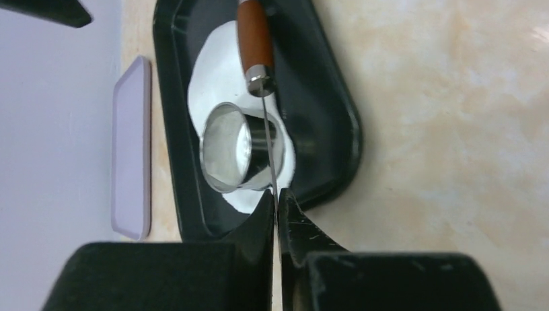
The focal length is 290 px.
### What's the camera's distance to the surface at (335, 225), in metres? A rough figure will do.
0.19 m

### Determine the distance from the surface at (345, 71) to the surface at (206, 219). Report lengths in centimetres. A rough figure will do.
22 cm

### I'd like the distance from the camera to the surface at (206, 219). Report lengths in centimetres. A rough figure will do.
32 cm

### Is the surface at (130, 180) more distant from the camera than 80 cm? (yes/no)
No

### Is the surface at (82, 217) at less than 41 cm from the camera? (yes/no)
No

